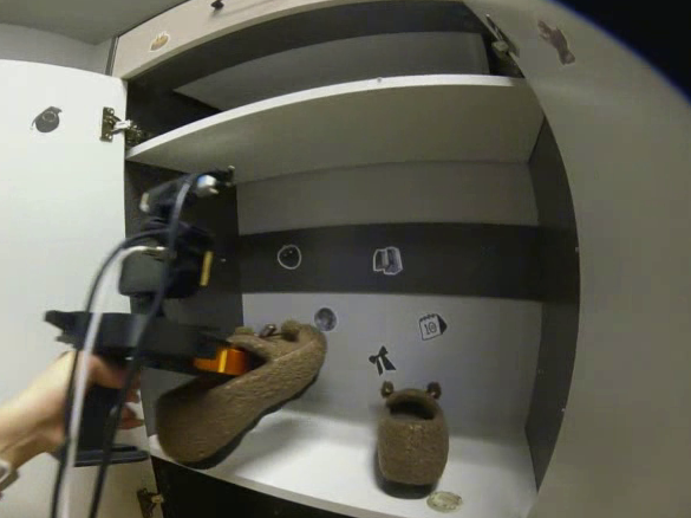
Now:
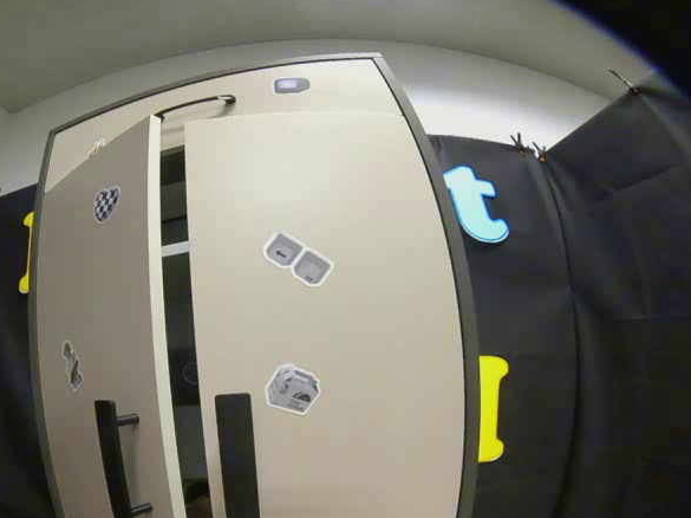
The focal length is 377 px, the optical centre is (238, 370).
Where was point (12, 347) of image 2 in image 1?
hidden
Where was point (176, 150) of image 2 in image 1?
[242, 22]
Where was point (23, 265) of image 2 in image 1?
hidden
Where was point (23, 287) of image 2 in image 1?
hidden
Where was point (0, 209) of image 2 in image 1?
hidden
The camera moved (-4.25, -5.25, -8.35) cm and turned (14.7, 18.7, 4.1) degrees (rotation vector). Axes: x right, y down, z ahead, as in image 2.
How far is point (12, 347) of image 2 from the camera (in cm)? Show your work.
In image 1: hidden, so can't triangulate
Depth by eye ≈ 107.7 cm
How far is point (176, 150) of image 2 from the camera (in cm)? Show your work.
In image 1: (242, 22)
Lens distortion: too large to triangulate
Depth by eye ≈ 43.9 cm
